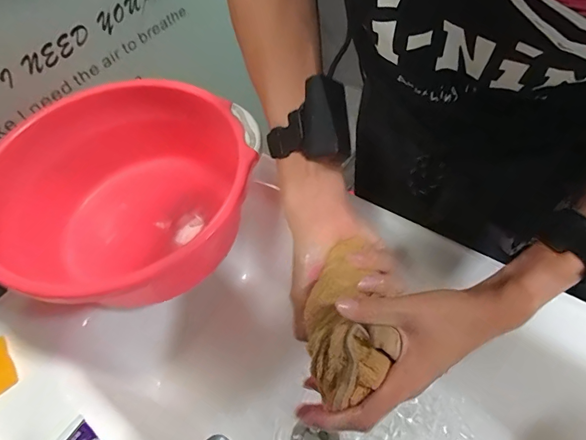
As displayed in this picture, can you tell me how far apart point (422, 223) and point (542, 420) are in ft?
0.862

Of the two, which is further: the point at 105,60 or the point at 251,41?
the point at 105,60

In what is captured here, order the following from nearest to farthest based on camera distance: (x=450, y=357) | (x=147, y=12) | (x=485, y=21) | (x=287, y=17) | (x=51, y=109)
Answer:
1. (x=485, y=21)
2. (x=450, y=357)
3. (x=287, y=17)
4. (x=51, y=109)
5. (x=147, y=12)

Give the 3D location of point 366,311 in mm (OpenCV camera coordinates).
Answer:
(55, 67, 287)

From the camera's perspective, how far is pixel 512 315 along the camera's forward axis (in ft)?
0.980

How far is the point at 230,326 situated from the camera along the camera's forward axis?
619mm

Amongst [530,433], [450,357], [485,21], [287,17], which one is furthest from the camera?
[530,433]

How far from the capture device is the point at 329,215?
35.8 cm

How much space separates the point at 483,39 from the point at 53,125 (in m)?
0.510

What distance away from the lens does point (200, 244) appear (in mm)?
413

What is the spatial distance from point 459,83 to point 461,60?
29 millimetres

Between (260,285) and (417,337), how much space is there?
0.314 metres

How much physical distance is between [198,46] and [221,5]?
7.8cm

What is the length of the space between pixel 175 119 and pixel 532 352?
0.583m

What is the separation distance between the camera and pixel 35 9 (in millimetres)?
503

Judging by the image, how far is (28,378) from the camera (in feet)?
1.563

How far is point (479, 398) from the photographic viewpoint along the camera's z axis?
474 millimetres

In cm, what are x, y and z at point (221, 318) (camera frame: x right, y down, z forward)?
(-10.6, 15.1, 62.2)

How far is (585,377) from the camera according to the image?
413 mm

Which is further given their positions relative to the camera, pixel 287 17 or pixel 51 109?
pixel 51 109

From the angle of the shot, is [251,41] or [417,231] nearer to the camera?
[251,41]

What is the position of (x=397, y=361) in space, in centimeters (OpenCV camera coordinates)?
(8.0, 10.8, 29.6)

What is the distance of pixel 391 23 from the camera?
264mm
